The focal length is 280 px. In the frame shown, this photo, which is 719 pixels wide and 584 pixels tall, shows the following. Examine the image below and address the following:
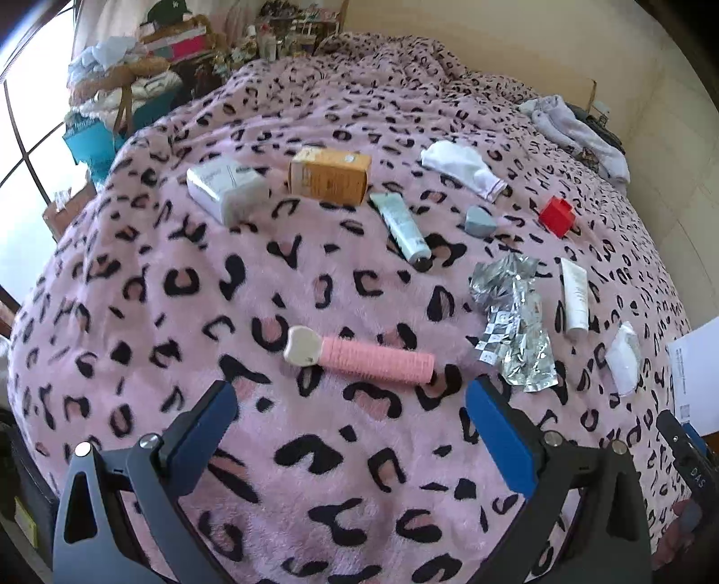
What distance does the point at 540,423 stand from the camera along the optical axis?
0.19 metres

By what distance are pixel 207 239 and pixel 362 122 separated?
336mm

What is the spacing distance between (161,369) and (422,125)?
0.57m

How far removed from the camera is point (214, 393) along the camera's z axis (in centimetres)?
9.3

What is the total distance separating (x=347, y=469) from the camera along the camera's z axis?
0.519ft

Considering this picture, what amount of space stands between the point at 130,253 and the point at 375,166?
1.010 feet

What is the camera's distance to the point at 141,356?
17.8cm

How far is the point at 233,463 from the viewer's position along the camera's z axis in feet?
0.47

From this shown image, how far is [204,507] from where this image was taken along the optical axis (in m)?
0.12

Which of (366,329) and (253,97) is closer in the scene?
(366,329)

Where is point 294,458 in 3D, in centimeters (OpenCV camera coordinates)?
(-3.7, 10.3, 15.6)

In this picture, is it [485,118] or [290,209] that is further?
[485,118]

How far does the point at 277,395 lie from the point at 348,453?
0.210 ft

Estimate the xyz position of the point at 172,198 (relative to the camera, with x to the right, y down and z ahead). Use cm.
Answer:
(-20.3, -11.6, 25.0)

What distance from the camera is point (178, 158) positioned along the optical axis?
309 mm

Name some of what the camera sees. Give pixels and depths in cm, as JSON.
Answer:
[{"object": "red cube-shaped box", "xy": [557, 216], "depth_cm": 31.3}, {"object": "crumpled silver foil packet", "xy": [511, 323], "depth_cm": 20.1}, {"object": "white box", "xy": [227, 185], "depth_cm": 23.2}, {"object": "pink hair roller", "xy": [380, 358], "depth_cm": 19.0}, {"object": "pink leopard-print blanket", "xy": [180, 278], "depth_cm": 20.9}, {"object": "white tube", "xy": [575, 292], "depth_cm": 23.9}]

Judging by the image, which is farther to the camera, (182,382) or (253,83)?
(253,83)

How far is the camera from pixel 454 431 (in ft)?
0.62
